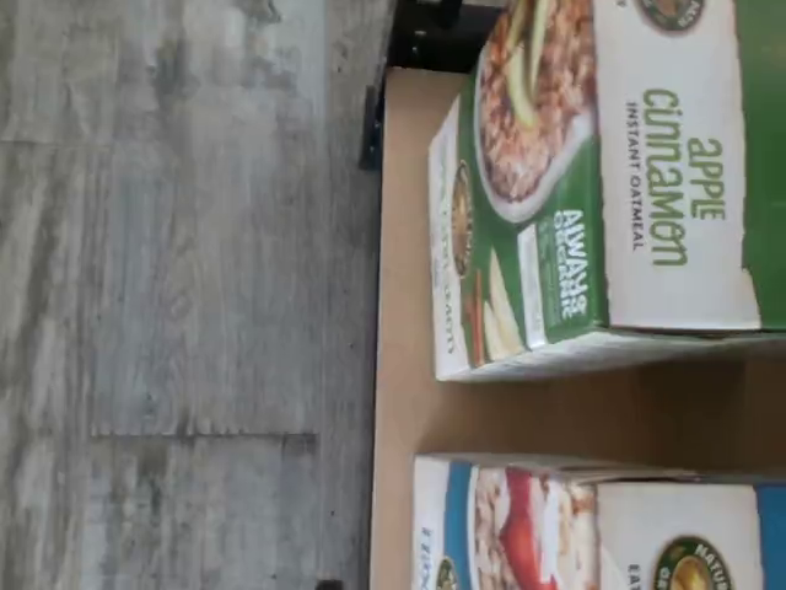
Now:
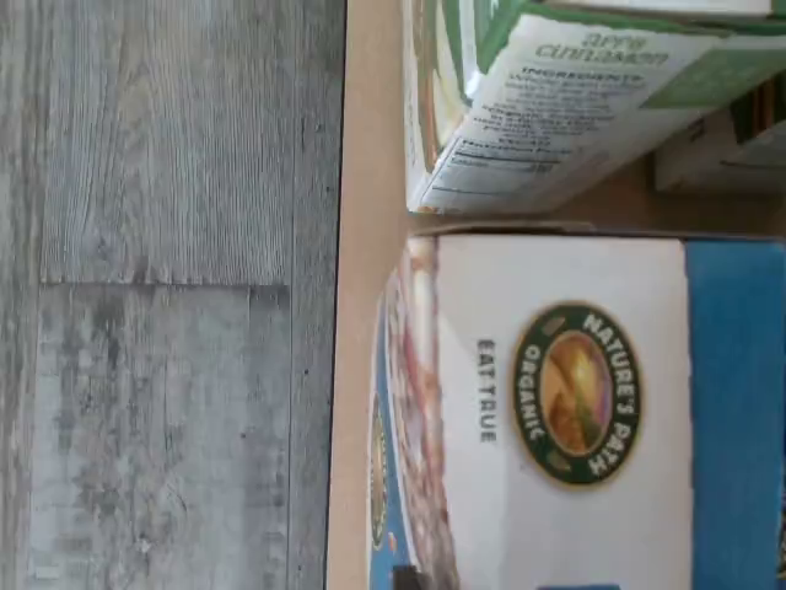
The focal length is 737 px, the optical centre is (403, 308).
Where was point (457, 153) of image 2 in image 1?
[504, 365]
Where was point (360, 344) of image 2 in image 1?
[396, 498]
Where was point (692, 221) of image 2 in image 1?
[673, 386]
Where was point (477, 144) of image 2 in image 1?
[523, 363]
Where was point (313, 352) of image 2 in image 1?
[339, 495]
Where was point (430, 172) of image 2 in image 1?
[473, 368]
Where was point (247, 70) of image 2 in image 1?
[281, 243]
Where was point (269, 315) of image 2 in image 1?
[299, 461]
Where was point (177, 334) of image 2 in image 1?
[215, 481]
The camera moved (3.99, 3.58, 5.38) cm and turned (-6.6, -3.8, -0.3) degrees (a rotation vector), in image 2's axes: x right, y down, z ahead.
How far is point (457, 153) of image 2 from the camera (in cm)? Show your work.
Same point in image 1: (504, 365)
Lens distortion: small
Without the rotation = (504, 365) rotated by (6.6, 3.8, 0.3) degrees = (554, 281)
Disparity in y = 281 - 153 = 128 px
Pixels from centre = 281 - 308 = -27 px
Depth = (focal length × move down - pixels from centre × move ahead) / disparity = (737 × 3.58 - (-27) × 5.38) / 128 = (2638.46 - (-145.26)) / 128 = 2783.72 / 128 = 21.7 cm
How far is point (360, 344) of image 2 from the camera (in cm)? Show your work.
Same point in image 1: (396, 498)
Lens distortion: small
Without the rotation = (396, 498) rotated by (6.6, 3.8, 0.3) degrees = (444, 410)
Disparity in x = 444 - 360 = 84 px
Pixels from centre = 444 - 403 = 41 px
Depth = (focal length × move right - pixels from centre × move ahead) / disparity = (737 × 3.99 - 41 × 5.38) / 84 = (2940.63 - 220.58) / 84 = 2720.05 / 84 = 32.4 cm
